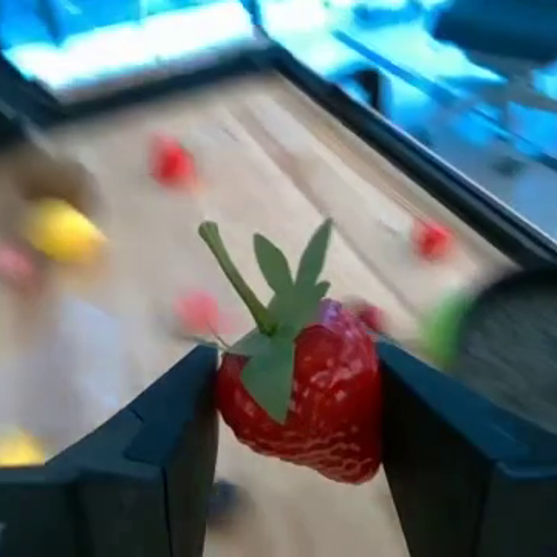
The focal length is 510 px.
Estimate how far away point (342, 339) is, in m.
0.09
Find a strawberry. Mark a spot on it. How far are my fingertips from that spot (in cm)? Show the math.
Where the fingertips would meet: at (301, 366), depth ~ 10.9 cm
Strawberry: at (299, 370), depth ~ 8.7 cm
Ahead = object depth - fingertip depth = 8.7 - 10.9 = -2.2 cm
Right of the fingertips ~ -0.2 cm
Down from the fingertips ~ -0.3 cm
Distance = sqrt(ahead**2 + right**2 + down**2) = sqrt((-2.2)**2 + (-0.2)**2 + (-0.3)**2) = 2.2 cm
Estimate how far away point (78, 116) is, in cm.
61.0
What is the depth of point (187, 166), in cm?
50.8
